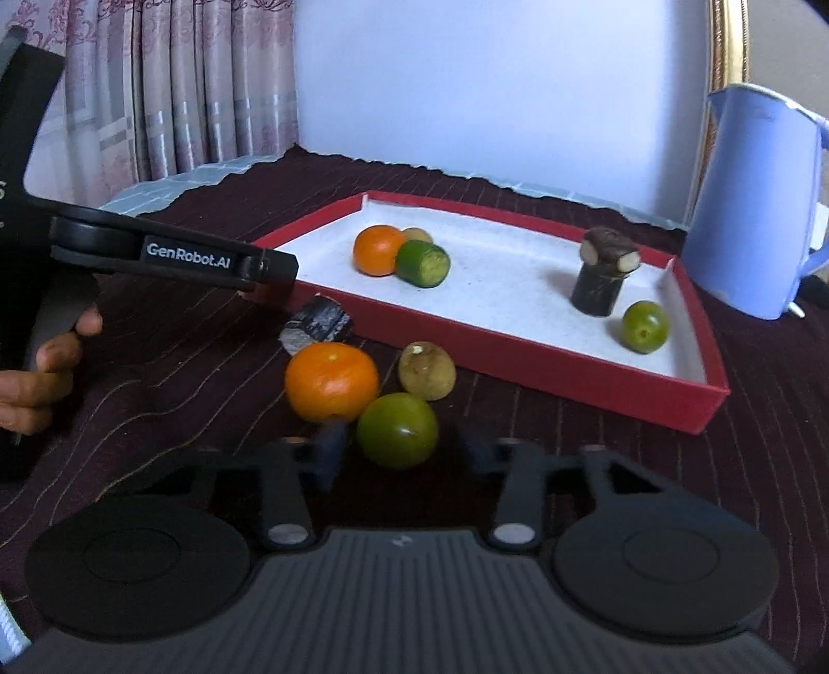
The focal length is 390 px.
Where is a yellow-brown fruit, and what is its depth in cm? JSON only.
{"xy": [426, 371], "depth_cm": 18.1}
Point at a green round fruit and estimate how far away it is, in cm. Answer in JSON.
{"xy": [645, 327], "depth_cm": 20.4}
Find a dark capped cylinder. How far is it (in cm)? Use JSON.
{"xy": [601, 278], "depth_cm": 23.2}
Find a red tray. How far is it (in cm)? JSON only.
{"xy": [518, 358], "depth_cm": 18.5}
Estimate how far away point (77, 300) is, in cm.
12.8
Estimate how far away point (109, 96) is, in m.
0.655
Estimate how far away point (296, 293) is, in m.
0.231
